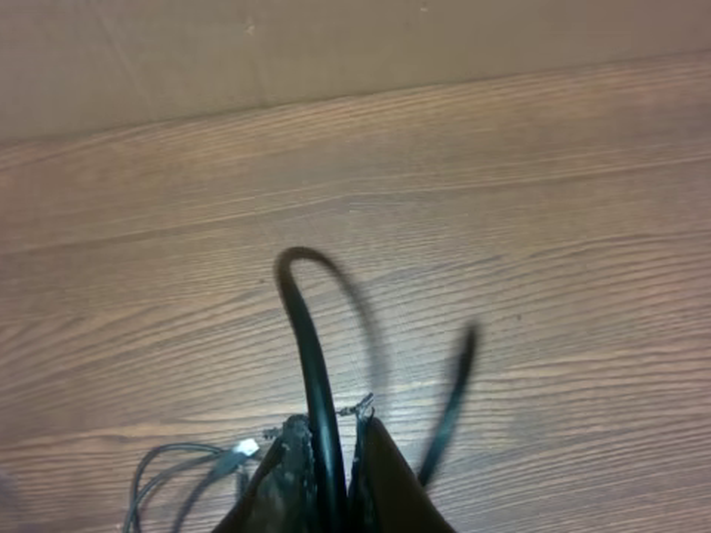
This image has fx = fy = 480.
The range from the camera to the surface at <443, 239> is 530 millimetres.
Given the surface at <334, 467> and the surface at <670, 484>, the farther one from the lens is the surface at <670, 484>.
From the viewpoint of this photo, the surface at <446, 105> is 611 millimetres away.
Depth-wise, of the surface at <529, 27> and the surface at <151, 433>, the nearer is the surface at <151, 433>.
From where the picture was taken, the surface at <511, 222> is about 538 millimetres away.
